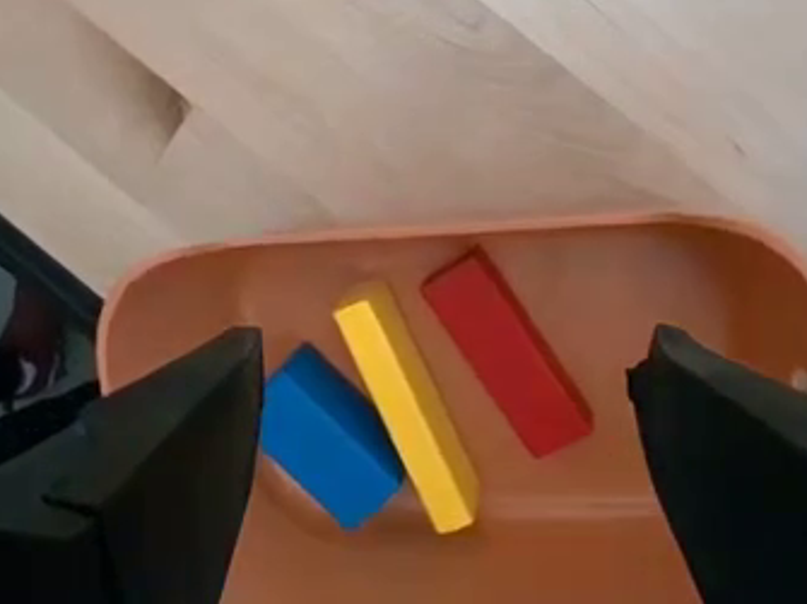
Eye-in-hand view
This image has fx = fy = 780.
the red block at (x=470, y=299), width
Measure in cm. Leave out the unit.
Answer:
2.7
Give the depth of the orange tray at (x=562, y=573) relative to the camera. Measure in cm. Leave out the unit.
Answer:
27.3
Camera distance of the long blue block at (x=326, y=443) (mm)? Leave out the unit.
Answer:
280
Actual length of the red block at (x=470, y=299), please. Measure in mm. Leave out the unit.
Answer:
78
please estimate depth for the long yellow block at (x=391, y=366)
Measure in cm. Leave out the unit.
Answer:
27.3
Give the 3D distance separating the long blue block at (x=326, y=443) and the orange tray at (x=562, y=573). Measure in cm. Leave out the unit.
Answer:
9.5
